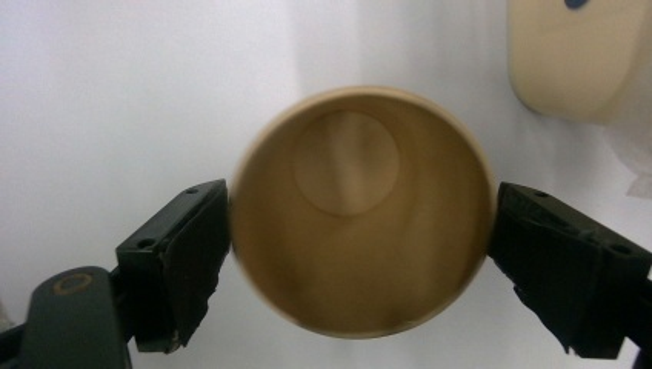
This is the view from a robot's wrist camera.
From the camera, how far is point x=511, y=162, in centimeters? Digits only. Answer: 16.8
So how far away from us is point x=59, y=131 in this picture, in centimeters? Digits only. Answer: 16.6
Checking: how far is the cup at x=362, y=211 from my camera right now, in centimeters? Digits only. Answer: 16.7
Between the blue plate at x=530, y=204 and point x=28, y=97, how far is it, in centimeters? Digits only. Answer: can't see any blue plate
